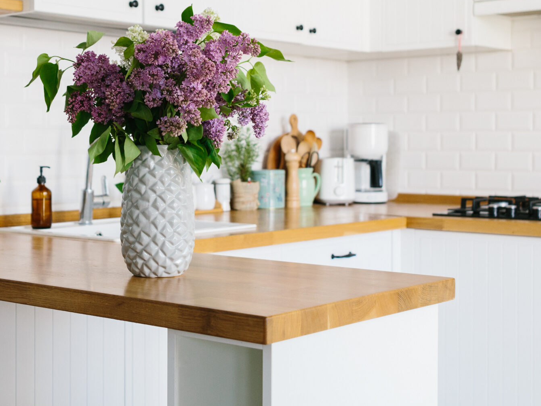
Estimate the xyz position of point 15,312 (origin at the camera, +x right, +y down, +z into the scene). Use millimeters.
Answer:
(-554, 239, 1894)

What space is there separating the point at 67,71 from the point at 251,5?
28.5 inches

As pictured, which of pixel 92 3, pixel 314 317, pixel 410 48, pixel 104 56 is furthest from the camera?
pixel 410 48

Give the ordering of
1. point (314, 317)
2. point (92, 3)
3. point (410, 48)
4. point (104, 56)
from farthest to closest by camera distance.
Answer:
point (410, 48)
point (92, 3)
point (104, 56)
point (314, 317)

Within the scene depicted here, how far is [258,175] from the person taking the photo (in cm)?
354

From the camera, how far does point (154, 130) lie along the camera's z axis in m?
1.62

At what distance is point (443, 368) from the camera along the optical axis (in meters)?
3.20

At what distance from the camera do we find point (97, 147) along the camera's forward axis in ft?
5.32

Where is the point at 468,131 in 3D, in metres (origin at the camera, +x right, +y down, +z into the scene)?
(0.85, -0.31, 3.83)

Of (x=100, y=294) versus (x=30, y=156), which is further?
(x=30, y=156)

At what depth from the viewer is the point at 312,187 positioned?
3.73 m

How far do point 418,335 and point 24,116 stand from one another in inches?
67.5

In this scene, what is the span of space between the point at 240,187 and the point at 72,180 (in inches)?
28.9

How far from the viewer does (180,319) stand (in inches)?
54.0

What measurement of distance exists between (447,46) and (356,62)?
668 mm

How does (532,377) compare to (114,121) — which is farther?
(532,377)

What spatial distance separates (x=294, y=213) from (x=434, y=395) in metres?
1.80

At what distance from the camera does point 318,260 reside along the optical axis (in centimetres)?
290

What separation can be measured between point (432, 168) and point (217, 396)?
258 centimetres

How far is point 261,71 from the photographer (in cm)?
163

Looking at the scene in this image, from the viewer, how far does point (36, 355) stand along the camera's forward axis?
76.4 inches

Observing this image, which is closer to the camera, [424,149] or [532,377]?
[532,377]

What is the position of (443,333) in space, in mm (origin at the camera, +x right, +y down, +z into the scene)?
(605, 457, 3170)
